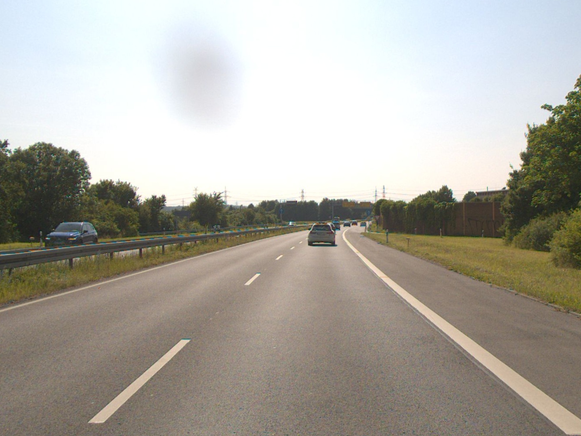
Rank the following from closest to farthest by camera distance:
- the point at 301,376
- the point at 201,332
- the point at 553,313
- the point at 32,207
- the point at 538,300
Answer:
the point at 301,376
the point at 201,332
the point at 553,313
the point at 538,300
the point at 32,207

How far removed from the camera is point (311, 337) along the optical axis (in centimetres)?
967

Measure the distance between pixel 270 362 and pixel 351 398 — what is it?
66.8 inches

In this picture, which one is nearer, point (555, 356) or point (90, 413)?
point (90, 413)

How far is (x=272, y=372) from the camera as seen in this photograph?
741cm

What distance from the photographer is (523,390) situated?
6533 millimetres

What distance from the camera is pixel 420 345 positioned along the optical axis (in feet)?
30.0

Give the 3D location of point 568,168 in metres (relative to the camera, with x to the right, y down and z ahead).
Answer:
(13.13, -2.22, 32.56)

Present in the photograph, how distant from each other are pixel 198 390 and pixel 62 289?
11001 millimetres

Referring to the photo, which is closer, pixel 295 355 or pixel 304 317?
pixel 295 355

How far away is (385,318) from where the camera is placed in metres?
11.7

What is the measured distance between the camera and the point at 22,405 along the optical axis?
6082 mm

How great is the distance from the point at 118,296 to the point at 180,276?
587 cm

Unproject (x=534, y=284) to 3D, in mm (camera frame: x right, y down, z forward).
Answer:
(6386, 1660, 18130)

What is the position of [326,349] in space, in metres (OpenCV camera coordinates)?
(0.45, 1.56, 8.80)

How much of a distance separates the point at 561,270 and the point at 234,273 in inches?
433

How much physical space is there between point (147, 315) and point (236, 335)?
2.66 metres

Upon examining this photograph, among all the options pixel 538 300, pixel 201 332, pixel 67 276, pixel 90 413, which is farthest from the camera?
pixel 67 276

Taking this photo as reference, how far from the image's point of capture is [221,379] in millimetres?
7094

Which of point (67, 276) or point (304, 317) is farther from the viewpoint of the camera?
point (67, 276)

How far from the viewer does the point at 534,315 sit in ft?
39.7

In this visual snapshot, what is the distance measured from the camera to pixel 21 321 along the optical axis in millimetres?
11379

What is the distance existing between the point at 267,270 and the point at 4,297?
10.6m
